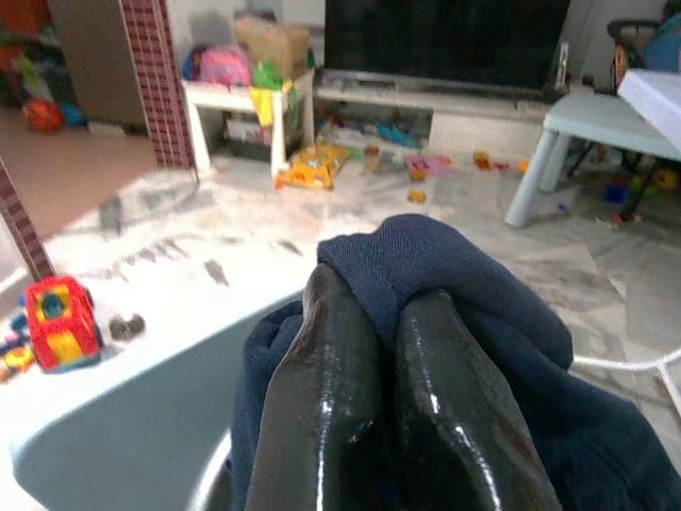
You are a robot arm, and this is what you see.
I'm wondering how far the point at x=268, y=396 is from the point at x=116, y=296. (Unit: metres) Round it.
~1.38 m

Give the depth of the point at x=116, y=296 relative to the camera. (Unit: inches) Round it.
About 50 in.

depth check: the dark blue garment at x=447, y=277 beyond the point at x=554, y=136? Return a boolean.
False

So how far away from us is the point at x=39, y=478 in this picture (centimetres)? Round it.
It's 30 cm away.

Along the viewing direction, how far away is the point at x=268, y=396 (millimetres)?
62 mm, roughly.

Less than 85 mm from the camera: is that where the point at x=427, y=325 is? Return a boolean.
True

